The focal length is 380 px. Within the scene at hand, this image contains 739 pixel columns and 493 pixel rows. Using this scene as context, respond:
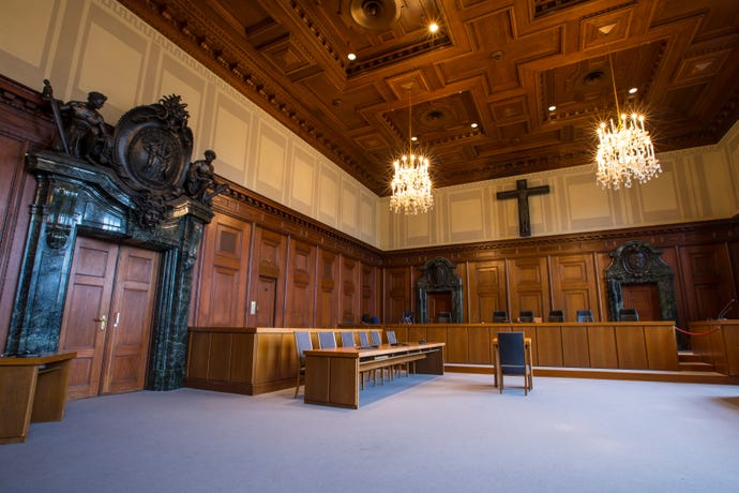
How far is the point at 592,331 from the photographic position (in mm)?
7703

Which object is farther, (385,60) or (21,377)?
(385,60)

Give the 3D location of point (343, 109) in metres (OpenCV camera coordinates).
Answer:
(-0.60, -3.11, 8.74)

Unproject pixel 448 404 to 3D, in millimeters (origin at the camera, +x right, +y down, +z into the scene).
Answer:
(981, 1969, 4789)

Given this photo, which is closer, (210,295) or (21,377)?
(21,377)

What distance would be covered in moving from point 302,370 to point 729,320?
714cm

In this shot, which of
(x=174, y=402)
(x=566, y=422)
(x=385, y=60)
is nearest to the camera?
(x=566, y=422)

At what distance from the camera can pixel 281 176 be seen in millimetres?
8414

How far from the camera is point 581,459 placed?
283 cm

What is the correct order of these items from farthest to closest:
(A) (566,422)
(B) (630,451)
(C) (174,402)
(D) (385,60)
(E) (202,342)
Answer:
(D) (385,60) → (E) (202,342) → (C) (174,402) → (A) (566,422) → (B) (630,451)

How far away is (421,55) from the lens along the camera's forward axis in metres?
7.06

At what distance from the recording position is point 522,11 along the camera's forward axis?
20.0ft

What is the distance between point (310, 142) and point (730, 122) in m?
9.63

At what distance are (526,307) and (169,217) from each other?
9.09m

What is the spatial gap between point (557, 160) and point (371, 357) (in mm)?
8597

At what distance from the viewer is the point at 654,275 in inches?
374

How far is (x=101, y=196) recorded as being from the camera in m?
4.88

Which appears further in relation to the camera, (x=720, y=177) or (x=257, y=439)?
(x=720, y=177)

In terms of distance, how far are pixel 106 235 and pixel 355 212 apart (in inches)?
279

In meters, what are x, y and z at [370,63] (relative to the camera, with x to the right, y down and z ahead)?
(0.01, -3.52, 7.40)

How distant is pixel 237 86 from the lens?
7.27 metres

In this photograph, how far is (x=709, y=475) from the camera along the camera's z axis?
8.29ft

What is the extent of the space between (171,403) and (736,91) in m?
11.6
